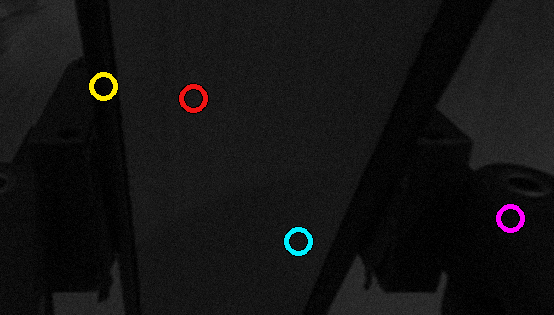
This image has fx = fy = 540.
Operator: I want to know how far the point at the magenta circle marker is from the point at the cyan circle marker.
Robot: 2.9 cm
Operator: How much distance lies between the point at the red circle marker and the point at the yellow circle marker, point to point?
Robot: 1.1 cm
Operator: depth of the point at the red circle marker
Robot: 6.5 cm
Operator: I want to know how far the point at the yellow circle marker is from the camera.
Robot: 6.2 cm
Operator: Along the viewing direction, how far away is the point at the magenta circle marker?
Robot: 7.0 cm
